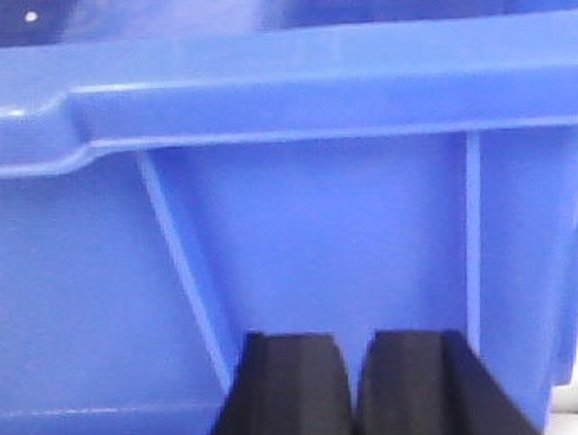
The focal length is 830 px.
[request] quick check: the spot at pixel 161,137 or the spot at pixel 370,368 closer to cam? Tell me briefly.
[reply] Closer: the spot at pixel 370,368
[request] How far does the camera sit from the spot at pixel 558,151? Tell me briefly.
[reply] About 17.2 cm from the camera.
[request] Estimate depth: the spot at pixel 330,405. Tell me briefly.
[reply] Roughly 9.5 cm from the viewpoint.
[request] The spot at pixel 146,7 is how far from the camera? Tell me briefly.
[reply] 51.6 cm from the camera.
[request] What's the z-distance of the spot at pixel 338,87 from the camera? Tell me briefly.
[reply] Depth: 15.3 cm.
